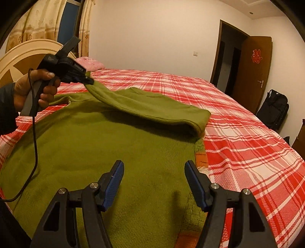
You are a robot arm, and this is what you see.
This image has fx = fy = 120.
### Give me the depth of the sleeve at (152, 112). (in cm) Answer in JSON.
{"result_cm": 25.4}

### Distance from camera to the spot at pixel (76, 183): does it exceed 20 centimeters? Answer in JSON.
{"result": false}

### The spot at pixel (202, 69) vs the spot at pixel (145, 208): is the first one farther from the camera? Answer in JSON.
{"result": true}

